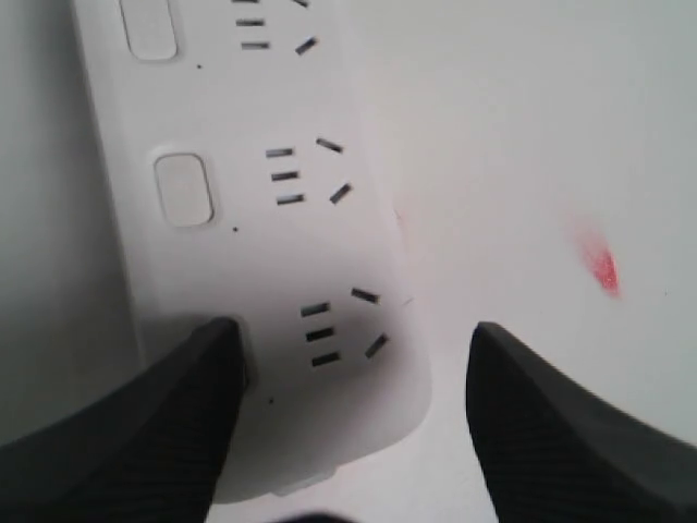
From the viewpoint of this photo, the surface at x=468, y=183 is 17.7 cm away.
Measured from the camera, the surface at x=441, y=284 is 16.9 cm away.
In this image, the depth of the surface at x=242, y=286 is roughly 11.7 cm.
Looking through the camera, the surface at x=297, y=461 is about 11.8 cm away.
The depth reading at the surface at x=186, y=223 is 11.5 cm.
